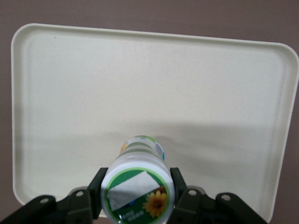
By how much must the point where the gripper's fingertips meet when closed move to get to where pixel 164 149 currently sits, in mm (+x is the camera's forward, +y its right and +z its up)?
(106, 28, -1)

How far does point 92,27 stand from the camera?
9.67 inches

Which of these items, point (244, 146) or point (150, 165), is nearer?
point (150, 165)

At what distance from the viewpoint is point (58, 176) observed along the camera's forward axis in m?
0.27

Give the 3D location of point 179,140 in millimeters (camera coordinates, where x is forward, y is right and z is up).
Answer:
(259, 41, -40)

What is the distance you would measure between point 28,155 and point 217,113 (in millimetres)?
286

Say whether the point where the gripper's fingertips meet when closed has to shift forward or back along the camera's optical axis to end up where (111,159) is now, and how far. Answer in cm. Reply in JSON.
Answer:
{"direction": "forward", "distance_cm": 11.1}

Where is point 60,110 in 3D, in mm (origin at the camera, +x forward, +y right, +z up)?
(260, -132, 3)

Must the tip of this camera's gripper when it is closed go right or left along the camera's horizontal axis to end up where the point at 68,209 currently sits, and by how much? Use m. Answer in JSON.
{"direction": "left", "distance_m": 0.033}

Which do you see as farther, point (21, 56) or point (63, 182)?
point (63, 182)

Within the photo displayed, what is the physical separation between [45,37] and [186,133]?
0.781 ft

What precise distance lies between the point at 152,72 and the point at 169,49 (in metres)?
0.04

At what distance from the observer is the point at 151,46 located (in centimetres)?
24.4

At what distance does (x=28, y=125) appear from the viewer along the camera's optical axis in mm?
264

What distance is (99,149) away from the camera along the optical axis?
10.42 inches

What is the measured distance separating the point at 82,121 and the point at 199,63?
0.605 feet

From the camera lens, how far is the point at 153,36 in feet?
0.79

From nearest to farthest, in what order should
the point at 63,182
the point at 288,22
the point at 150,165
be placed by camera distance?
the point at 150,165 → the point at 288,22 → the point at 63,182

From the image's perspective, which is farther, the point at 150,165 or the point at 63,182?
the point at 63,182

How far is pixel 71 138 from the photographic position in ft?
0.87

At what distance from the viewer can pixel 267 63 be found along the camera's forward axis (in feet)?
0.79

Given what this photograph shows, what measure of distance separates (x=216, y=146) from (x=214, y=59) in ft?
0.40

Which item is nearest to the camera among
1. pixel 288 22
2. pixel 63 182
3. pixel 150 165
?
pixel 150 165

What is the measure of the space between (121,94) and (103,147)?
8.3cm

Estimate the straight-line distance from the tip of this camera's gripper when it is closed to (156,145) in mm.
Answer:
47

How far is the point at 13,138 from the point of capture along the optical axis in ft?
0.85

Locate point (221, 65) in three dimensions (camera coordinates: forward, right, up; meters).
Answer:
(0.243, 0.094, 0.064)
